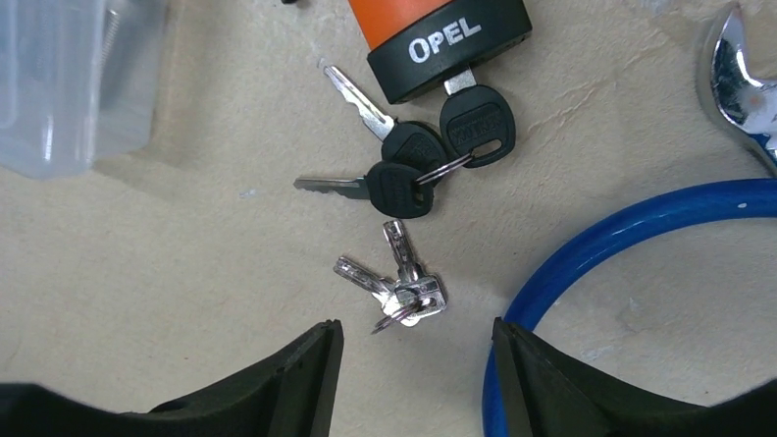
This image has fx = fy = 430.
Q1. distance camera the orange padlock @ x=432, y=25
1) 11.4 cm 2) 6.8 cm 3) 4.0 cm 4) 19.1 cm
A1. 1

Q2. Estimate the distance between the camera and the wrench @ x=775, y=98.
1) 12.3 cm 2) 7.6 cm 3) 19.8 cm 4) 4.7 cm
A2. 1

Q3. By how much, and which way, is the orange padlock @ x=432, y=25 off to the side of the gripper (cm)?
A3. right by 0.4 cm

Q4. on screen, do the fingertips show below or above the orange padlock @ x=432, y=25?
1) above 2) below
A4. 2

